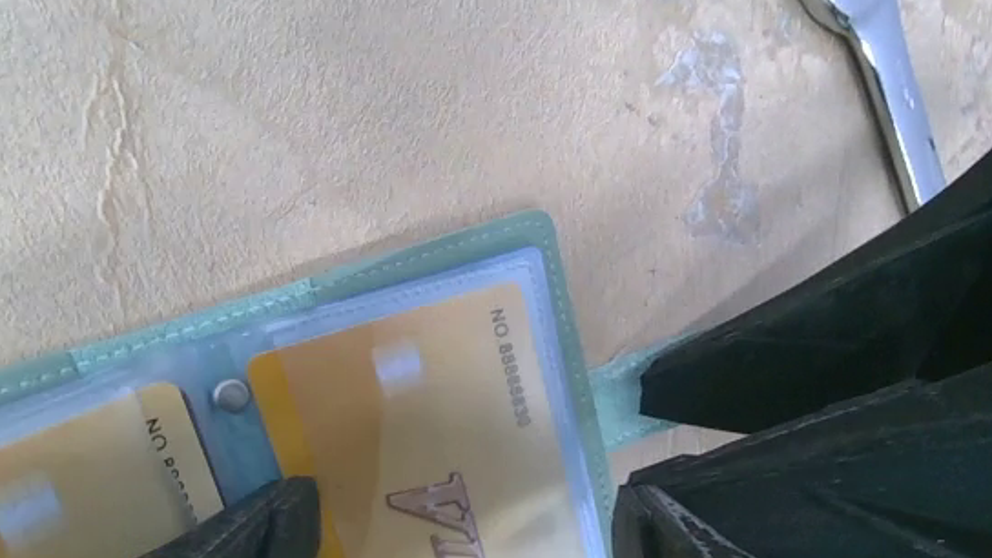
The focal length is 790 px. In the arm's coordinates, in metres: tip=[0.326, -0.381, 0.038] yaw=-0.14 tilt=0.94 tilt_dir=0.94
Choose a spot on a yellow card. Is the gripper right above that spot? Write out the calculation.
Yellow card: pixel (403, 402)
Where the gripper would land: (421, 482)
Error right in the picture ≈ -0.004 m
Error up in the picture ≈ 0.017 m
Picture right, in the arm's axes = (cos(yaw), sin(yaw)) = (cos(-0.14), sin(-0.14)) = (0.990, -0.140)
Picture up, in the arm's axes = (-sin(yaw), cos(yaw)) = (0.140, 0.990)
Move = error right · picture right + error up · picture up = -0.004 · (0.990, -0.140) + 0.017 · (0.140, 0.990) = (-0.002, 0.017) m
Target = tip + move = (0.326, -0.381) + (-0.002, 0.017) = (0.324, -0.364) m
Length of the move = √((-0.002)² + 0.017²) = 0.017 m
Lined up (within 0.02 m)? 0.017 < 0.02, so yes
